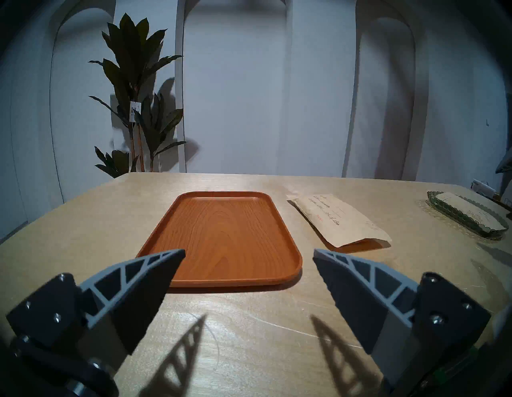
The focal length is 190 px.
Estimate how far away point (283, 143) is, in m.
1.534
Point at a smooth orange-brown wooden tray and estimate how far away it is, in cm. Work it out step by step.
Pixel: (235, 239)
Opposite edges: (147, 239), (292, 239)
Size in pixels = 292 - 147 = 145 px
Real size ~ 17.3 cm
Depth = focal length * real size / size in pixels = 190 * 17.3 / 145 = 22.7 cm
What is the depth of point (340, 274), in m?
0.087
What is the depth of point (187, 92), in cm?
145.4
